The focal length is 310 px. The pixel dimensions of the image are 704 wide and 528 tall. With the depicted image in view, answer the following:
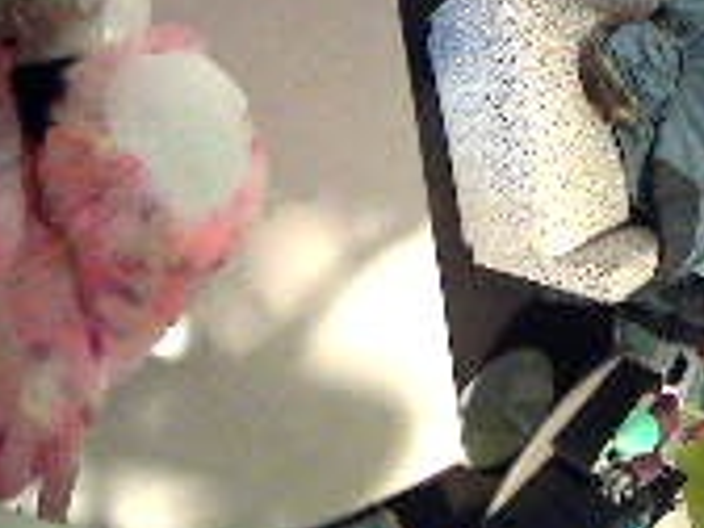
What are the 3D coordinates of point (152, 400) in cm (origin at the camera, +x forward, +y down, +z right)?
(13.9, 6.4, -10.2)

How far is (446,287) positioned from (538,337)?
0.58 m

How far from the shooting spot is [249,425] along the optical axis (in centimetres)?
15.4

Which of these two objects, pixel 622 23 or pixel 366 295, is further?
pixel 622 23

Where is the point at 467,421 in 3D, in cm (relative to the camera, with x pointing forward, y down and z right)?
(113.0, 64.5, 44.8)

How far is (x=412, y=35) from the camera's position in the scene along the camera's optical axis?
857mm

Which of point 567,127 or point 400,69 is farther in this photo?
point 567,127

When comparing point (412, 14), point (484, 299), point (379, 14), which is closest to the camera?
point (379, 14)

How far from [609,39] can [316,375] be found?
2.745 ft

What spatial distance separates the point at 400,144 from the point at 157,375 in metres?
0.16

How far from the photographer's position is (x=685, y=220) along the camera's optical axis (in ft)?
1.54

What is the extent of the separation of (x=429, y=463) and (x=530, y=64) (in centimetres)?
69.3

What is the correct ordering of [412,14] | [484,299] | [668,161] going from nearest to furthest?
[668,161]
[412,14]
[484,299]

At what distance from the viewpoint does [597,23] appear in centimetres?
52.7

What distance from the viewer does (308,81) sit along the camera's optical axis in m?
0.14

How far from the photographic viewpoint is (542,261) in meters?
0.63

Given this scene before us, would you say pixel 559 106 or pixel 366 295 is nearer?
pixel 366 295

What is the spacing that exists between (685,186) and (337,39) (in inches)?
34.76

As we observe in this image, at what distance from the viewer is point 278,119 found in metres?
0.14

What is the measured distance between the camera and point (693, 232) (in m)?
0.46

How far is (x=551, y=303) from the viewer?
1.20 m

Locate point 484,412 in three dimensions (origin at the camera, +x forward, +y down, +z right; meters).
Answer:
(1.148, 0.626, 0.531)

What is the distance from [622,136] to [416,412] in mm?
870
